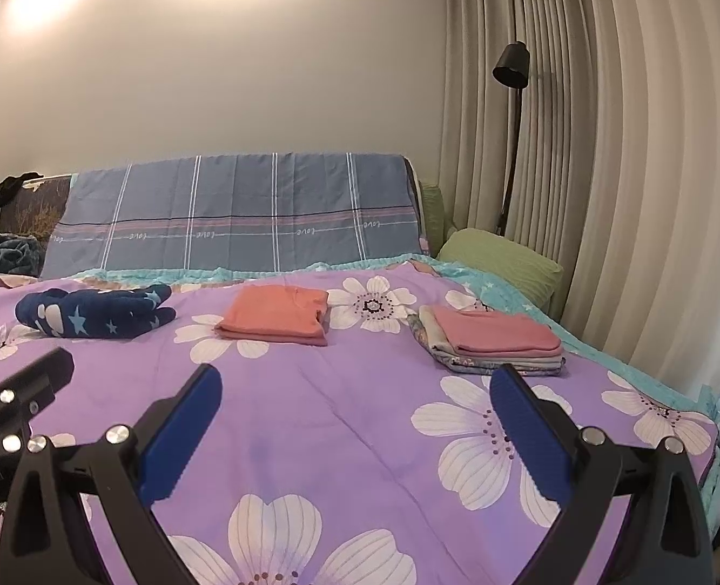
The distance between the lens and point [455, 506] is 0.250m.
Measured from the camera, point [176, 410] is 0.079m away.
Looking through the camera, point [354, 503] is about 0.262m away.
The depth of point [384, 136] is 1.477m.
Point [371, 69] is more remote from the camera than point [301, 268] by 0.204m.
